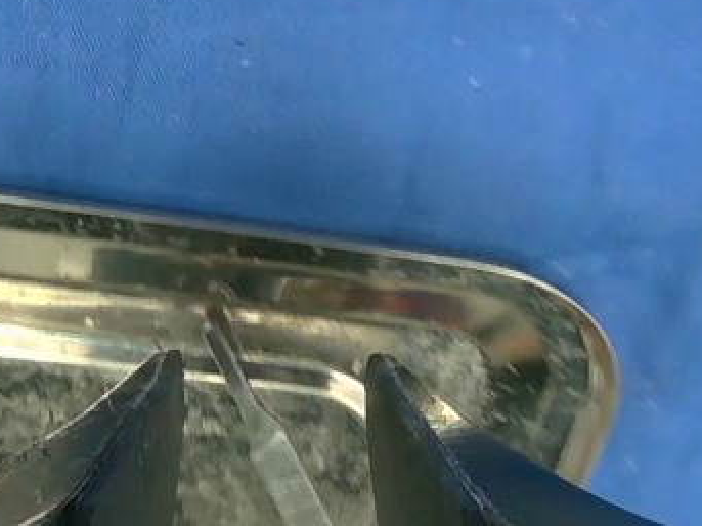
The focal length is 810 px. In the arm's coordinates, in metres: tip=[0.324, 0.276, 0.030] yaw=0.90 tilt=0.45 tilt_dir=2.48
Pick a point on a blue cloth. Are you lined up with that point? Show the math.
Blue cloth: pixel (572, 27)
Where the gripper would land: (274, 339)
Error right in the image ≈ 0.050 m
Error up in the image ≈ 0.061 m
Image right, in the arm's axes = (cos(yaw), sin(yaw)) = (cos(0.90), sin(0.90)) = (0.622, 0.783)
Image up, in the arm's axes = (-sin(yaw), cos(yaw)) = (-0.783, 0.622)
Move = error right × image right + error up × image up = 0.050 × (0.622, 0.783) + 0.061 × (-0.783, 0.622) = (-0.017, 0.077) m
Target = tip + move = (0.324, 0.276) + (-0.017, 0.077) = (0.307, 0.353) m
Length of the move = √((-0.017)² + 0.077²) = 0.079 m
Lined up (within 0.02 m)? 0.079 ≥ 0.02, so no
